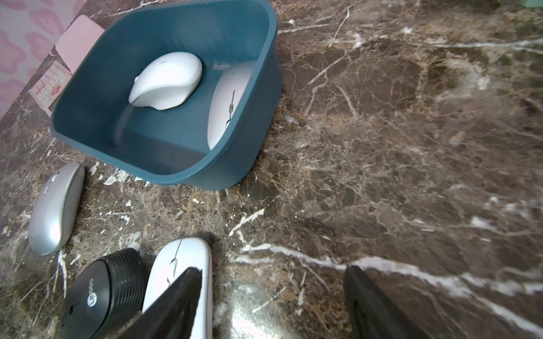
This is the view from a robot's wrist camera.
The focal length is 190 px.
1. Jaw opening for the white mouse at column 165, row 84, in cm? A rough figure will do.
My estimate is 6 cm.
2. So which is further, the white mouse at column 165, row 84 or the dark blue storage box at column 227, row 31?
The white mouse lies farther out.
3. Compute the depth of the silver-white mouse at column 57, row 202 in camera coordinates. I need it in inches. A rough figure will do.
It's about 9 in away.
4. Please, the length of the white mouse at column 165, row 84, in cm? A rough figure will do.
It's 9 cm long.
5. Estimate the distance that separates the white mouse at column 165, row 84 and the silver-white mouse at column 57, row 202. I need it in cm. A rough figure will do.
I get 18 cm.
